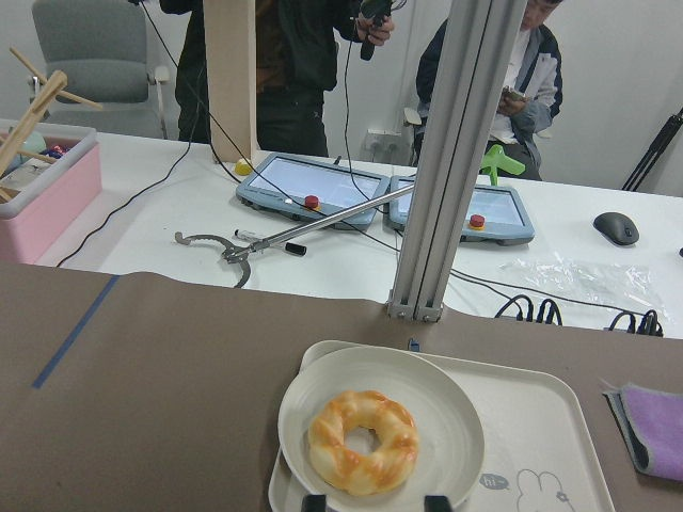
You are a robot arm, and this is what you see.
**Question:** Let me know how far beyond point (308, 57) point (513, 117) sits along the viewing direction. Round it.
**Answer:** Approximately 50 centimetres.

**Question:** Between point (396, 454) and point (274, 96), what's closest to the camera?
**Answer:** Point (396, 454).

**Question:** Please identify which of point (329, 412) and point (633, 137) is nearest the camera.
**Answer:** Point (329, 412).

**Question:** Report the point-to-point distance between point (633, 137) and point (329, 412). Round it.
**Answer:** Approximately 259 centimetres.

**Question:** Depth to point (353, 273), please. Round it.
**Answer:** Approximately 89 centimetres.

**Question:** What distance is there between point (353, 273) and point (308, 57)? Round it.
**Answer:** Approximately 84 centimetres.

